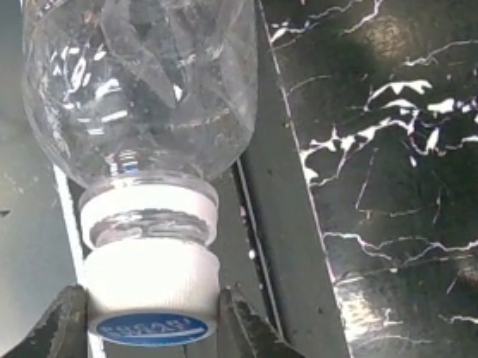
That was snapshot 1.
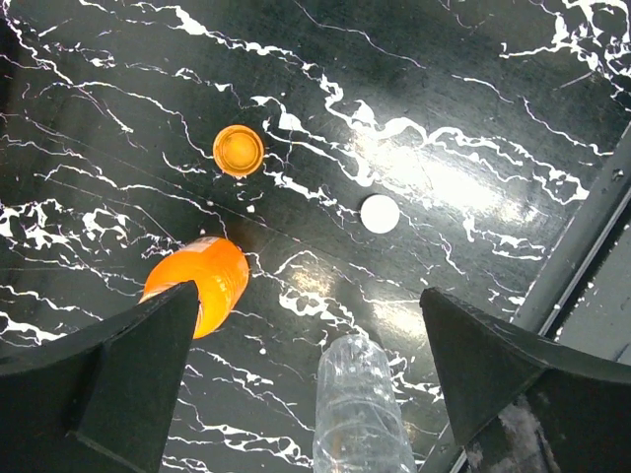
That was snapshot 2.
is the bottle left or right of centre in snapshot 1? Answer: left
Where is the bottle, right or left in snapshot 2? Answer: left
